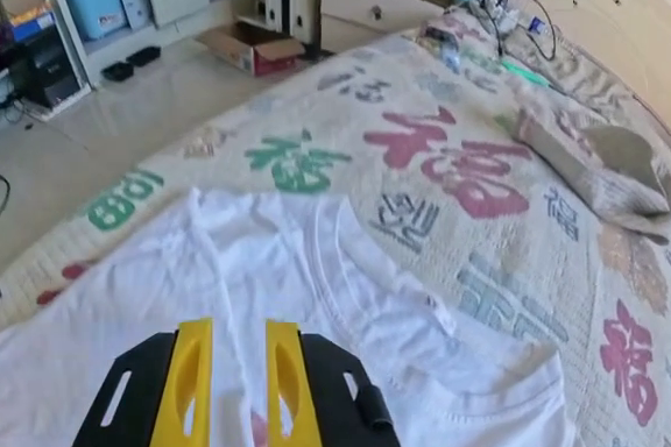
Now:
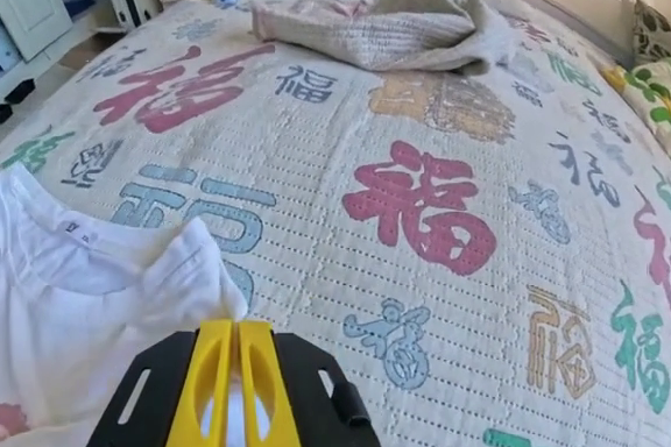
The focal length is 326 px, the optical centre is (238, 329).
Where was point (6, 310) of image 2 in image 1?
hidden
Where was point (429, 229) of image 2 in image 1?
[631, 386]
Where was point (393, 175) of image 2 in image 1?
[618, 333]
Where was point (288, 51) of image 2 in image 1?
[540, 164]
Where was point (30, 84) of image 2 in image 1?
[156, 51]
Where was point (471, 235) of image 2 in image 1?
[647, 396]
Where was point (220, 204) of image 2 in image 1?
[535, 325]
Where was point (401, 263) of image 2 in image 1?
[621, 412]
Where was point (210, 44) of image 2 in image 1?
[460, 114]
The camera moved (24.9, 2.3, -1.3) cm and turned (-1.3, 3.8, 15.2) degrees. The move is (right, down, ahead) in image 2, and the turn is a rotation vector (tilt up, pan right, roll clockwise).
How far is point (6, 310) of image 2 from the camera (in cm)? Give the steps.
Same point in image 1: hidden, so can't triangulate
Depth: about 23.4 cm
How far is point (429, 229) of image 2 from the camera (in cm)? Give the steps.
Same point in image 1: (631, 386)
Lens distortion: too large to triangulate
Depth: about 21.3 cm
